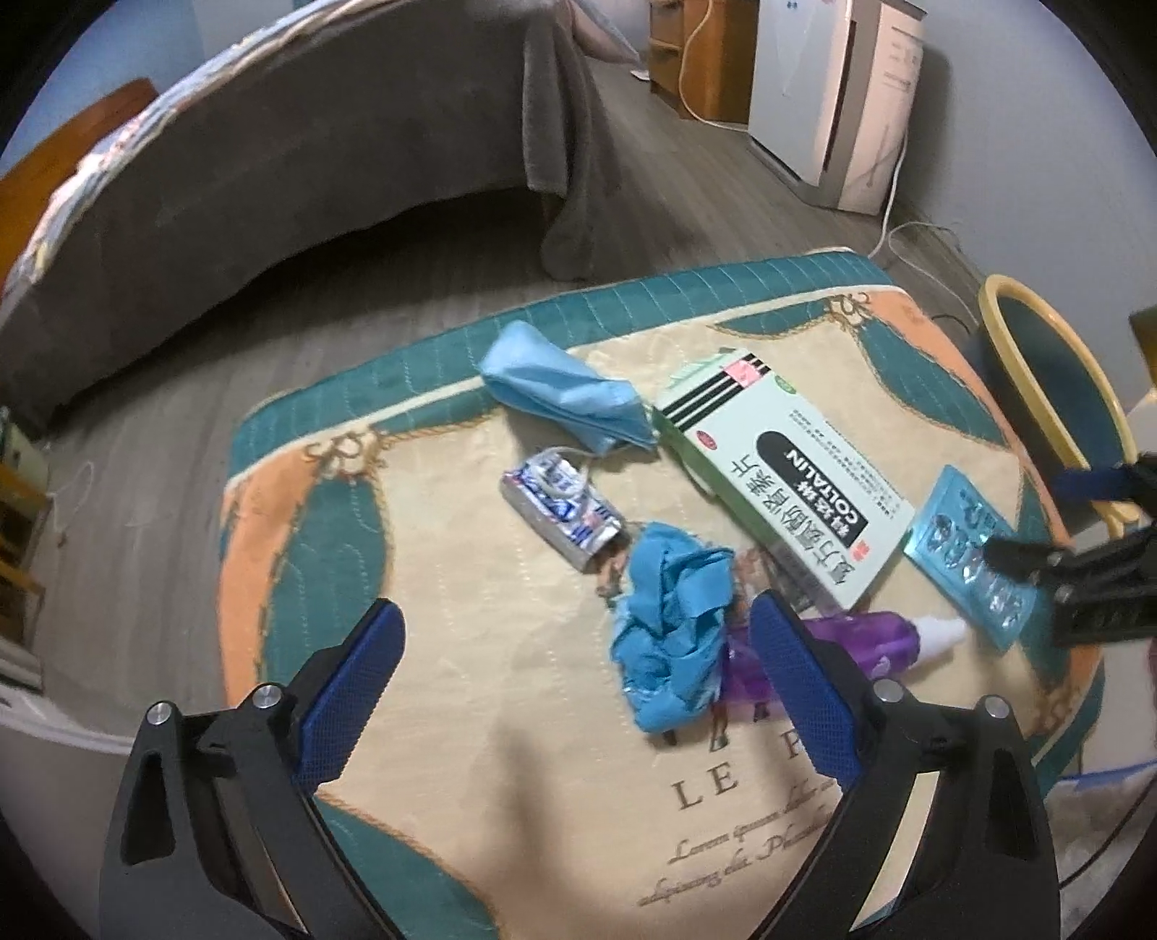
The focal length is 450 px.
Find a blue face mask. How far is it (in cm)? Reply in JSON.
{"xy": [528, 373], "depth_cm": 18.3}
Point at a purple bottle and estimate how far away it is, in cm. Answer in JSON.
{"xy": [886, 644], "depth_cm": 13.4}
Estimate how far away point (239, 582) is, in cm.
18.0
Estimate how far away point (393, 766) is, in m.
0.14
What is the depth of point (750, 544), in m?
0.19
